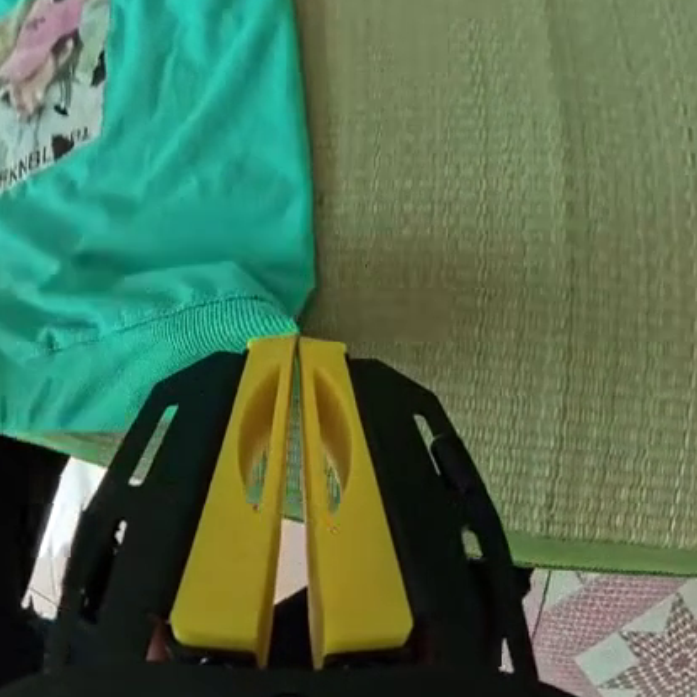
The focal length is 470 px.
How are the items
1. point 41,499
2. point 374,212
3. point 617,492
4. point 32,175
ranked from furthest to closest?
point 41,499, point 32,175, point 374,212, point 617,492

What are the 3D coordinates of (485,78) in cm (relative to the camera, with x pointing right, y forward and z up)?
(9.6, 28.5, 18.0)

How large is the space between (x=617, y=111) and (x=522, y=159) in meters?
0.074

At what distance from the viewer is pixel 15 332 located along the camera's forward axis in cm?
39.7

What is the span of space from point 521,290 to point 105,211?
1.123 feet

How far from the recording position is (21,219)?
0.415 meters

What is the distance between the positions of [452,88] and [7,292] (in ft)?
1.493

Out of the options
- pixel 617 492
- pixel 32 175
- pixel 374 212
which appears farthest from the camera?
pixel 32 175

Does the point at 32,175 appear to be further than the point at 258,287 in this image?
Yes

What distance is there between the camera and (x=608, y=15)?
258 mm

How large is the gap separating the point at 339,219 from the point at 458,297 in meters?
0.096

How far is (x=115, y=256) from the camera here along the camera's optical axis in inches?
14.36

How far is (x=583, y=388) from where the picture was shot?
262 millimetres

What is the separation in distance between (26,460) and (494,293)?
621 mm

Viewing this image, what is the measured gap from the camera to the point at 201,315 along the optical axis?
32.6 centimetres

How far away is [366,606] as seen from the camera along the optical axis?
0.208 feet

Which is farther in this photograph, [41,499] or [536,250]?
[41,499]

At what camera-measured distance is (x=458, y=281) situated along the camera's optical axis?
289 mm

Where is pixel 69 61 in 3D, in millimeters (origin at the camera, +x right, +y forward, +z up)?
(-294, 402, 315)

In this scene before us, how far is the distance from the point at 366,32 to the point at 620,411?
1.024 ft

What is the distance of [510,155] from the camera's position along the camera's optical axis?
280 millimetres

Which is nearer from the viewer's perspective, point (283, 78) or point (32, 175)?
point (283, 78)

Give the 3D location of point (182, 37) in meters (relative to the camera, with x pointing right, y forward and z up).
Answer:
(-0.141, 0.353, 0.278)
